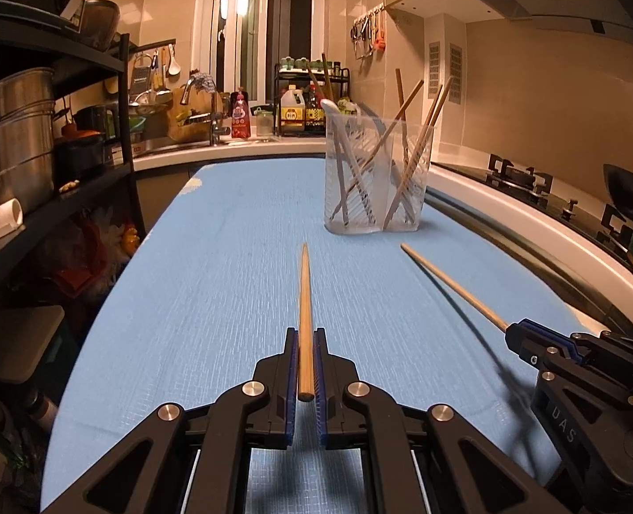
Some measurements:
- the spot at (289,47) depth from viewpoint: 127.5 cm
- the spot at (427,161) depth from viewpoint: 34.3 cm
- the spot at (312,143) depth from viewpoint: 97.7 cm
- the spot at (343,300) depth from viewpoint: 23.6 cm
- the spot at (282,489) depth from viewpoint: 9.5 cm
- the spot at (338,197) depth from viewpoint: 34.6 cm
